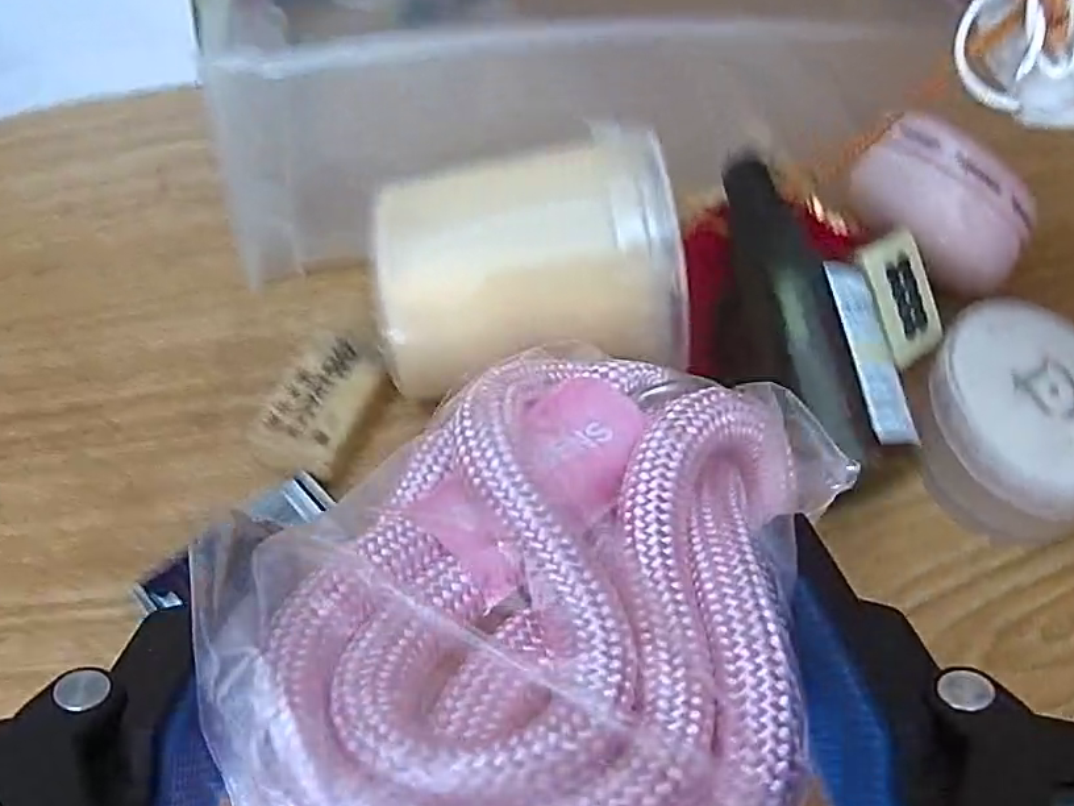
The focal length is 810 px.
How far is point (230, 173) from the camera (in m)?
0.20
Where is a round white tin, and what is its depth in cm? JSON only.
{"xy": [1033, 419], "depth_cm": 17.8}
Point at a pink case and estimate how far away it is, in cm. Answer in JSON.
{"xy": [948, 208], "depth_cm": 20.9}
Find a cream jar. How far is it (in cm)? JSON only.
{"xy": [527, 261], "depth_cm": 17.1}
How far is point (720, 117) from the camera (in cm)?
23.5
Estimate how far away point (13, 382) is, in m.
0.20
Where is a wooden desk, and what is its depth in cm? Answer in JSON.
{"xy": [0, 393], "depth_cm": 19.9}
